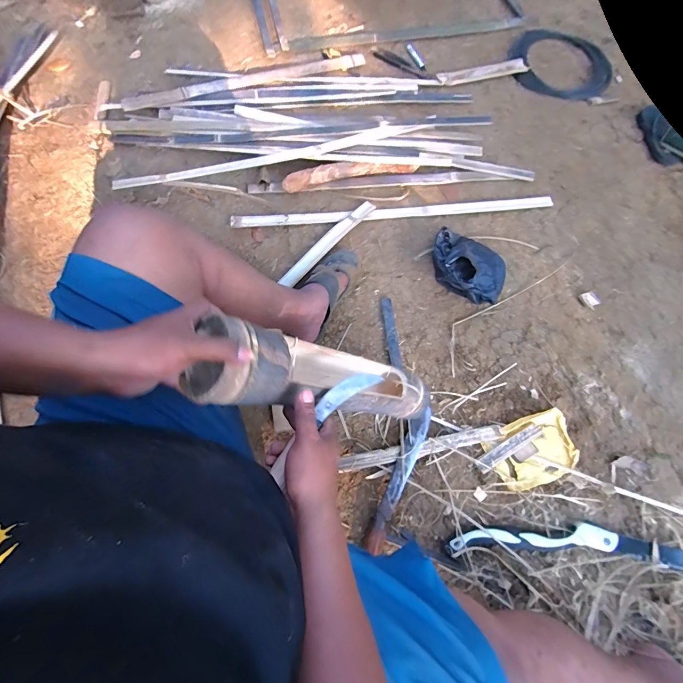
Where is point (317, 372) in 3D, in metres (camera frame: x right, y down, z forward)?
(-0.038, 0.050, 0.577)

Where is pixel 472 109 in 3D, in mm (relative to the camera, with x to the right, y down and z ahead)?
(421, -747, 1157)

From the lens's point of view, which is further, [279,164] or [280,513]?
[279,164]

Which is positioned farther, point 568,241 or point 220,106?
point 220,106

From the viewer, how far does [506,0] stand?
1.37 metres

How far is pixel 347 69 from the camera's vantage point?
1.19 meters

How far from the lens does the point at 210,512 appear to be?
253 millimetres

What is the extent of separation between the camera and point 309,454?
371mm

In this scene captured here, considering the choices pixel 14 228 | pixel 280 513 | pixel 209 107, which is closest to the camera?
pixel 280 513

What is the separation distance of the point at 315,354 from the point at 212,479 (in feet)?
0.86

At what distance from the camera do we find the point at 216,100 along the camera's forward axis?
43.19 inches

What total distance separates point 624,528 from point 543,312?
0.49m

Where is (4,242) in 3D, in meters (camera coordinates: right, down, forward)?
(-0.849, -0.250, 0.906)

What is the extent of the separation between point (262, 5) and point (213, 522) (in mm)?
1672

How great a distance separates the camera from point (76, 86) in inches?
45.95

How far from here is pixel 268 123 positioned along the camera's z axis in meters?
1.05

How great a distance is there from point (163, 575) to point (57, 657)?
0.173 ft

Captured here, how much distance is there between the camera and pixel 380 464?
0.75 meters

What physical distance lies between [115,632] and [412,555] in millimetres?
430

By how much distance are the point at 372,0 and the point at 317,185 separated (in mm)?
942

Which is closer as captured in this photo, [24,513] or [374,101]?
[24,513]

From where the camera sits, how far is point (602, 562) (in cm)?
70.7

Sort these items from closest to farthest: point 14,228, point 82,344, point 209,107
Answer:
point 82,344 → point 14,228 → point 209,107
